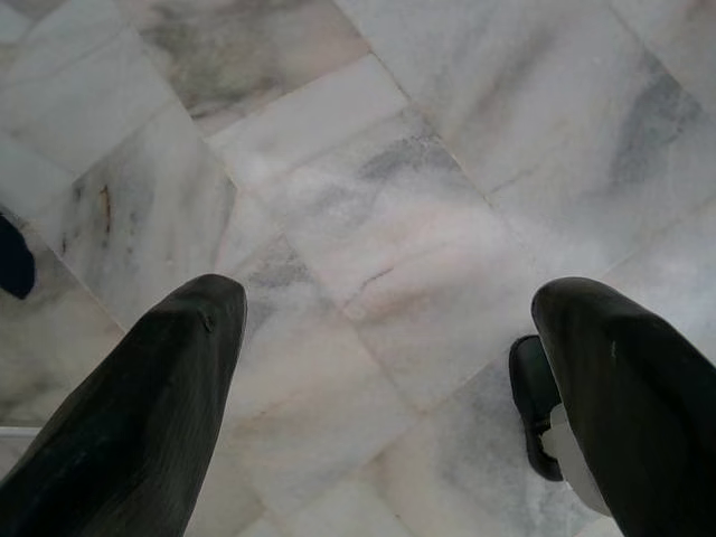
Between the spot at pixel 50,135 and the spot at pixel 556,83, the one that lies farther from the camera is the spot at pixel 50,135.
The spot at pixel 463,214 appears at a camera distance of 27.1 in.
Seen from the camera, the spot at pixel 398,487 lies at a depth of 26.0 in.
The distance between the lens and the spot at pixel 412,303 is 27.0 in.
The spot at pixel 398,487 and the spot at pixel 50,135 are 34.3 in apart.
The spot at pixel 412,303 and the spot at pixel 271,54 are 19.0 in apart.
